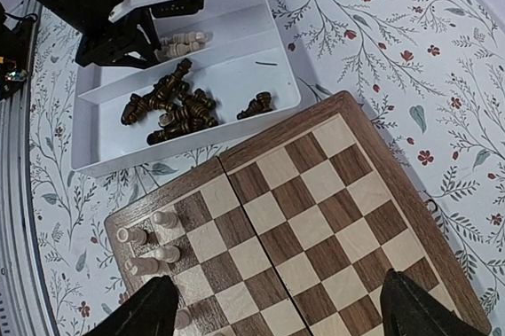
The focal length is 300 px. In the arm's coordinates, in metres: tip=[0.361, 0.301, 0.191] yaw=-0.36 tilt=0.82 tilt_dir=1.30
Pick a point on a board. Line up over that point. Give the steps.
Board: at (313, 192)
Where the gripper would land: (294, 268)
Gap right in the image: about 0.019 m
Gap up in the image: about 0.065 m
Image right, in the arm's axes = (cos(yaw), sin(yaw)) = (cos(-0.36), sin(-0.36)) = (0.936, -0.352)
Image up, in the arm's axes = (-sin(yaw), cos(yaw)) = (0.352, 0.936)
Move = gap right * image right + gap up * image up = 0.019 * (0.936, -0.352) + 0.065 * (0.352, 0.936) = (0.041, 0.054) m
Goal = tip + move = (0.361, 0.301) + (0.041, 0.054) = (0.402, 0.355) m
Distance to move = sqrt(0.041^2 + 0.054^2) = 0.068 m
Lined up before moving (within 0.02 m)? 0.068 >= 0.02, so no
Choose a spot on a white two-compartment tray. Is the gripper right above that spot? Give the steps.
White two-compartment tray: at (237, 19)
Where the gripper would land: (294, 268)
Gap right in the image: about -0.061 m
Gap up in the image: about 0.296 m
Image right, in the arm's axes = (cos(yaw), sin(yaw)) = (cos(-0.36), sin(-0.36)) = (0.936, -0.352)
Image up, in the arm's axes = (-sin(yaw), cos(yaw)) = (0.352, 0.936)
Move = gap right * image right + gap up * image up = -0.061 * (0.936, -0.352) + 0.296 * (0.352, 0.936) = (0.047, 0.299) m
Goal = tip + move = (0.361, 0.301) + (0.047, 0.299) = (0.408, 0.600) m
Distance to move = sqrt(0.047^2 + 0.299^2) = 0.303 m
Lined up (within 0.02 m)? 0.303 >= 0.02, so no
